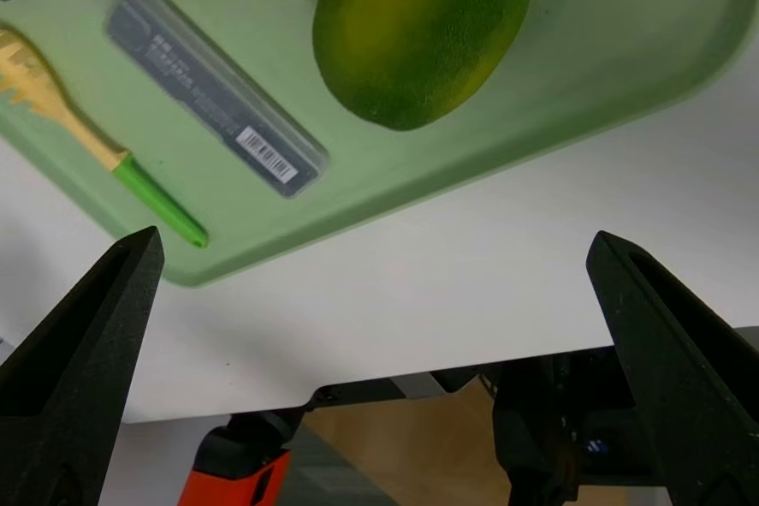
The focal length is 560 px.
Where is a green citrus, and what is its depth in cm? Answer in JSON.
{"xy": [419, 34], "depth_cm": 16.8}
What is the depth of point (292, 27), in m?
0.24
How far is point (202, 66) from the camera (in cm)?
26.3
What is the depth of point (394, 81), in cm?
18.1
